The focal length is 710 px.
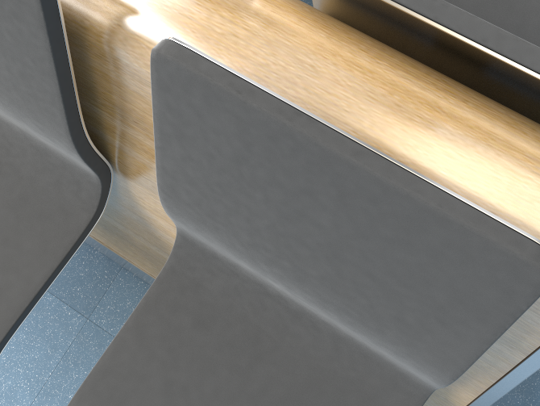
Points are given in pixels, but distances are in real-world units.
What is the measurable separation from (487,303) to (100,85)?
0.63 m

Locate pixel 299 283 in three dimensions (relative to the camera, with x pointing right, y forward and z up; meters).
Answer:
(0.04, 1.01, -0.11)

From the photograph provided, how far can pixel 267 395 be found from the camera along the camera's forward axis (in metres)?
1.19

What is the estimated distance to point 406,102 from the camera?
86 centimetres

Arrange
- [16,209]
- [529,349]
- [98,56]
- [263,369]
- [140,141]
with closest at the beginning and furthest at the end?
[529,349]
[98,56]
[140,141]
[263,369]
[16,209]

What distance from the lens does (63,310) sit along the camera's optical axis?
5.44 ft

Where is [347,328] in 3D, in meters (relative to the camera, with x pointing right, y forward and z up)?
(0.12, 1.07, -0.19)

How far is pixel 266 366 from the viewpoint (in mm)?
1200

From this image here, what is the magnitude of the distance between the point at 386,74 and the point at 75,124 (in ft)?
1.57

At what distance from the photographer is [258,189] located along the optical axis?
0.88 m

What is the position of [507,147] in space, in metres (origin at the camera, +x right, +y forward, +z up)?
(0.28, 0.83, 0.06)

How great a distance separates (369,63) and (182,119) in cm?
24

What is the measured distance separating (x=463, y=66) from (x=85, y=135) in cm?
60

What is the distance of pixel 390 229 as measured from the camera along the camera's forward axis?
2.57ft

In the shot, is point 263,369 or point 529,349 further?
point 263,369

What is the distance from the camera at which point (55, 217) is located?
1302mm

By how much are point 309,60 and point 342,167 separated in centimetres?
19

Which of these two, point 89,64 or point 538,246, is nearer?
point 538,246

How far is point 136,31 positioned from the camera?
0.94 metres

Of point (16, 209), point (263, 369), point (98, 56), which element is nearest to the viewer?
point (98, 56)

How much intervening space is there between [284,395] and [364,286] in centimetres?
36

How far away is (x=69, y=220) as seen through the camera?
4.26 feet

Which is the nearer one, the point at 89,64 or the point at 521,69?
the point at 521,69
